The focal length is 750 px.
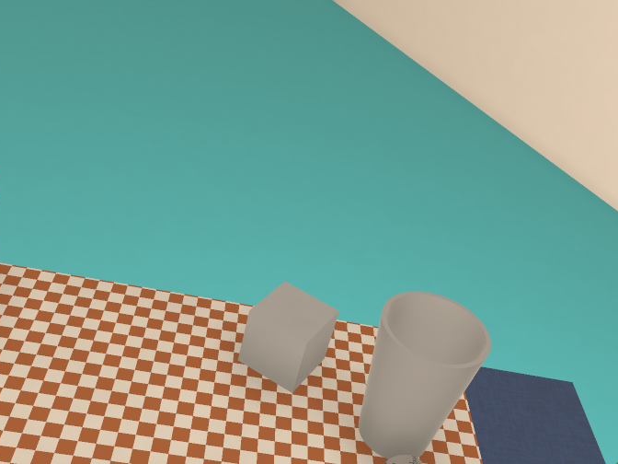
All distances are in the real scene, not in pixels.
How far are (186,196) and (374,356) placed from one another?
2001 mm

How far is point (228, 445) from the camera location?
0.466 m

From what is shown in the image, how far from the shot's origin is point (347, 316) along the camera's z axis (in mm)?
2083

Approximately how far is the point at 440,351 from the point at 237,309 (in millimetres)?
165

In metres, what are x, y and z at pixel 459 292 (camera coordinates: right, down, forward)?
(0.463, 0.186, 2.302)

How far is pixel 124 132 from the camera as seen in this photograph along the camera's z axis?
266.8cm

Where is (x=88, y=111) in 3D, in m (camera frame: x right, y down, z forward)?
(-0.805, -0.439, 2.734)

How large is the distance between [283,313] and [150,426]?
0.374 ft

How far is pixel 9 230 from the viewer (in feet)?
6.775

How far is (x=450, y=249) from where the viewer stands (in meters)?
2.501

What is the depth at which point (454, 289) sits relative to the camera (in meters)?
2.309

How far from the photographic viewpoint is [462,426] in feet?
1.722

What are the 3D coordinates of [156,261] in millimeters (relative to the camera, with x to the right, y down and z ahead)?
(-427, 81, 2098)

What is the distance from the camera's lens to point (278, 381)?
518 mm

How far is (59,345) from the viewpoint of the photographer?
0.504 meters
